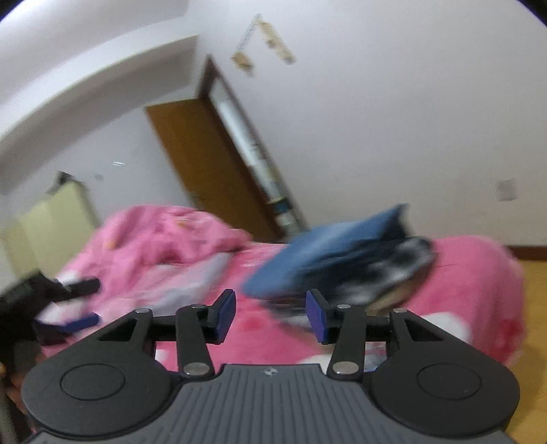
How much farther pixel (266, 209) is than pixel (331, 144) from the camera: 5 feet.
The distance between the lens and pixel (105, 70) is 5 feet.
Judging by eye, pixel (416, 200) is 4 feet from the camera.
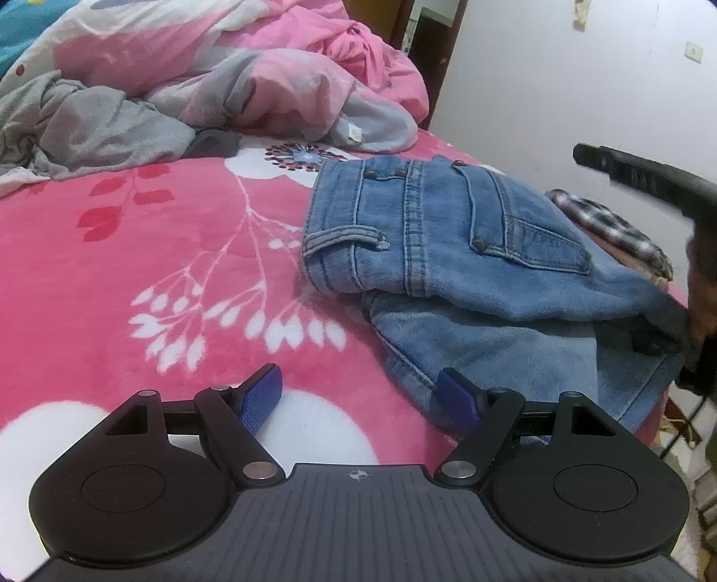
The distance between the lens and pixel (551, 91) is 4 feet.
Judging by eye, pixel (313, 16) is 2 feet from the camera.
